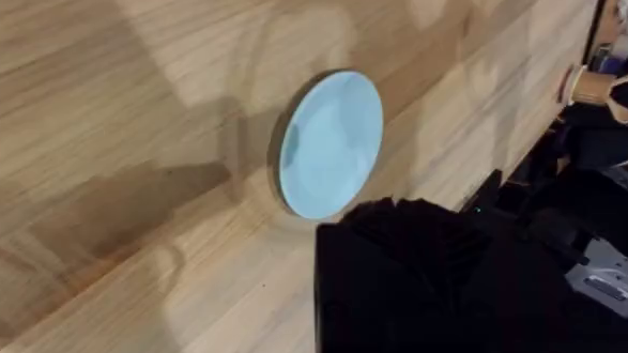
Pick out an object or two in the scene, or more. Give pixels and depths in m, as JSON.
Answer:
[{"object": "pale sky-blue plate", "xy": [332, 143], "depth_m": 0.296}]

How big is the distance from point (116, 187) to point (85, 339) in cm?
8.6

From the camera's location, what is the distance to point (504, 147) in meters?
0.64

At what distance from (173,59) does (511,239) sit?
170mm

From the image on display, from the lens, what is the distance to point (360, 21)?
279 millimetres

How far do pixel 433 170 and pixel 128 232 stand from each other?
35.5 cm

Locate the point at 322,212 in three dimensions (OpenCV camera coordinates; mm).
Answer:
(7, 29, 311)

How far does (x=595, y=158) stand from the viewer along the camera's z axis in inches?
59.64

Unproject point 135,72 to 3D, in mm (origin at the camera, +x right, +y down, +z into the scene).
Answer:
(-82, -48, 177)

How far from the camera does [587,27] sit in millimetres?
776

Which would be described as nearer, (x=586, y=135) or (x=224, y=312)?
(x=224, y=312)

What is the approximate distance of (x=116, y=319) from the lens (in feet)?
0.70

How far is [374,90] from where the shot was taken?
0.999ft

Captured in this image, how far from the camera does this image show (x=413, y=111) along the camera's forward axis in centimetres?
38.1

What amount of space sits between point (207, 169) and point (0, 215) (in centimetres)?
9.7

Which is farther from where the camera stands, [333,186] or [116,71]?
[333,186]

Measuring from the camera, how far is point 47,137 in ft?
0.52

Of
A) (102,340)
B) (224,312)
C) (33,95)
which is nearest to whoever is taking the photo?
(33,95)
